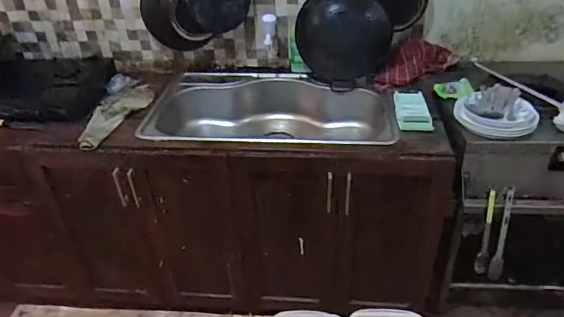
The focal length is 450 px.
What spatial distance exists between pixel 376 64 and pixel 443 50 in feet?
0.859

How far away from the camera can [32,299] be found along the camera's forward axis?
1.937 metres

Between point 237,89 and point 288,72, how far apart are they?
0.210 m

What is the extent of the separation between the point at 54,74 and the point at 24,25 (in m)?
0.227

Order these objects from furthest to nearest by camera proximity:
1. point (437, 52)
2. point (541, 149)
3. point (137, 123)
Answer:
point (437, 52) → point (137, 123) → point (541, 149)

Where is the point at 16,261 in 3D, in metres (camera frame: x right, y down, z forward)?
(-1.104, 0.430, 1.860)

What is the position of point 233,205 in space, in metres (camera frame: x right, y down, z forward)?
(-0.174, 0.170, 1.611)

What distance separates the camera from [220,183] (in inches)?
62.51

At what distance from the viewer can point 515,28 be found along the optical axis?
160.5cm

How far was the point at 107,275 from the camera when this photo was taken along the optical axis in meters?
1.771

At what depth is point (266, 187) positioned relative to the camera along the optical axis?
5.197 ft

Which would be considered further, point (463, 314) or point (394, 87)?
point (463, 314)

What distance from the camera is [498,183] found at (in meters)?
1.331

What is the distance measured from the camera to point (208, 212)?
163.0 cm

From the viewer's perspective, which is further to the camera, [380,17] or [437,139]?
[380,17]

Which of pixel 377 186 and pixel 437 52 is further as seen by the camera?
pixel 437 52

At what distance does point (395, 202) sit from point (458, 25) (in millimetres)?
723

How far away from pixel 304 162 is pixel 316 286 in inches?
17.66

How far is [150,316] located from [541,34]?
5.298ft

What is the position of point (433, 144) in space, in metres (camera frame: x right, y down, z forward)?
(0.463, -0.042, 1.362)

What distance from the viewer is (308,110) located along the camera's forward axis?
5.834 feet

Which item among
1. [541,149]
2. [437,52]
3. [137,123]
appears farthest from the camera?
[437,52]

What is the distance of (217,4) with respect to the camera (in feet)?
5.392
